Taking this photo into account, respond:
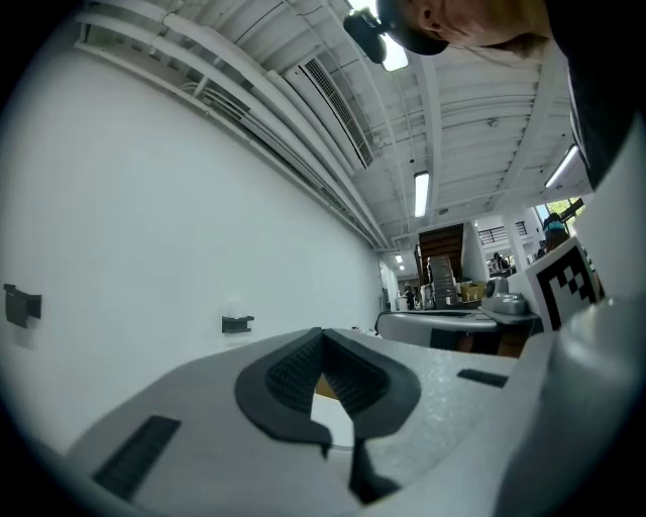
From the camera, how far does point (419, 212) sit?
2424 mm

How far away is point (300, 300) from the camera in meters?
1.364

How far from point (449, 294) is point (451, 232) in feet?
5.304

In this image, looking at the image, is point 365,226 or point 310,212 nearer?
point 310,212

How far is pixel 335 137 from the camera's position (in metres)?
1.270

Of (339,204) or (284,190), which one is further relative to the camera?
(339,204)

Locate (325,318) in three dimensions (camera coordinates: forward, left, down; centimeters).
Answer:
(164.5, -4.2, 68.7)

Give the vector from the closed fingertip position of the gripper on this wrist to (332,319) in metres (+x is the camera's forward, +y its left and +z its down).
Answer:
(1.647, -0.122, 0.695)

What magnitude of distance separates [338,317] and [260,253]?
132.0 centimetres

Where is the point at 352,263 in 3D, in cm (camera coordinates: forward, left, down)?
(266.9, -55.1, 9.5)

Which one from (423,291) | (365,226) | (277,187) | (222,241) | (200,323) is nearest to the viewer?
(200,323)

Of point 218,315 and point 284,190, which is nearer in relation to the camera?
point 218,315

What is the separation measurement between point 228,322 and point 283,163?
1.513m

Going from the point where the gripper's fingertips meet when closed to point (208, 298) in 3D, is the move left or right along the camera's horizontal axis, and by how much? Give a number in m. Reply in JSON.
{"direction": "left", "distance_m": 0.641}

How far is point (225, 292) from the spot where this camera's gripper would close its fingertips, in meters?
0.930

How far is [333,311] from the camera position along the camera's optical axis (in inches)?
71.24

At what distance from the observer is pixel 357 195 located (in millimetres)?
1968

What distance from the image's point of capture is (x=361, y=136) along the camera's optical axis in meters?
1.283

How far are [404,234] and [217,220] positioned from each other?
403.6cm

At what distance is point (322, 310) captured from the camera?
1.628 m

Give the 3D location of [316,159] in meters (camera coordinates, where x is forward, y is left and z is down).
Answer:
(1.372, 0.053, -0.992)

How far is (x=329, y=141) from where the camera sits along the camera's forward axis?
125.3 centimetres

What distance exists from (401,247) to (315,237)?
3.515m

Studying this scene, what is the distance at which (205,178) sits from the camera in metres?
0.793

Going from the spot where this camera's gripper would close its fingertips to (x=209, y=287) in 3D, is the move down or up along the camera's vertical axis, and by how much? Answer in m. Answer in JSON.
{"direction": "down", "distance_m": 0.114}

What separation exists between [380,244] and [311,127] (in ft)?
10.894

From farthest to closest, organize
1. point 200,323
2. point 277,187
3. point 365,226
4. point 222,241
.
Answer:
point 365,226 → point 277,187 → point 222,241 → point 200,323
